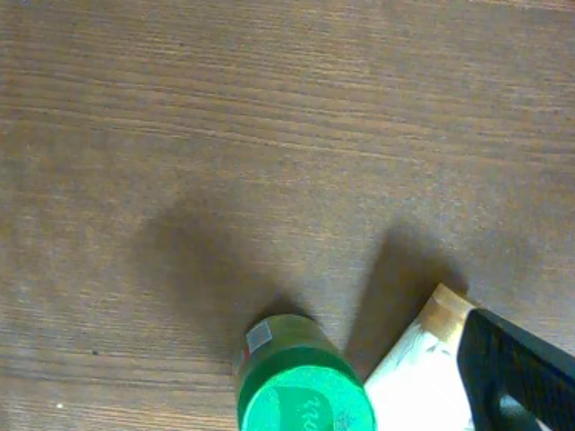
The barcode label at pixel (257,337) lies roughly 0.207 m from the fingertips.
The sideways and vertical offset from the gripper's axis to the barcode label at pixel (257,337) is 0.025 m to the right and 0.145 m down.
